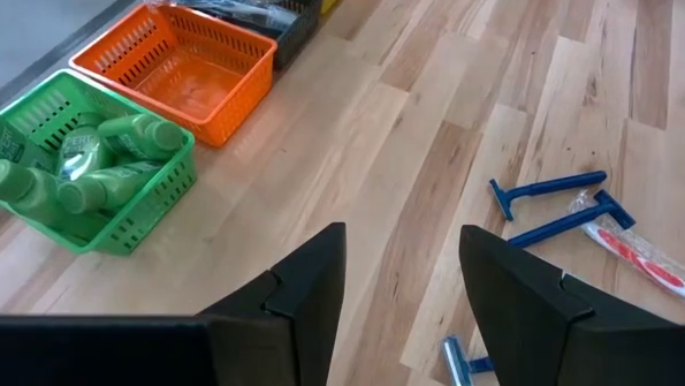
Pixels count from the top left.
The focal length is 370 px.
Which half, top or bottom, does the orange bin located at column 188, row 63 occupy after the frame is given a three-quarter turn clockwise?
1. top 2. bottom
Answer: 2.
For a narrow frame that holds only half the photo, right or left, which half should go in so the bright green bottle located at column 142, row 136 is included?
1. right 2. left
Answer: 2.
